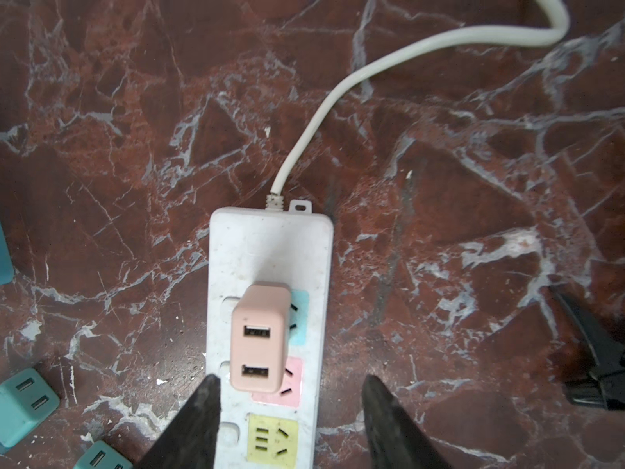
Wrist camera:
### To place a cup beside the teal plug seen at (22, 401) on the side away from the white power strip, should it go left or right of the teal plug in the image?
left

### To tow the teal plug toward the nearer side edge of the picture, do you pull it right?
no

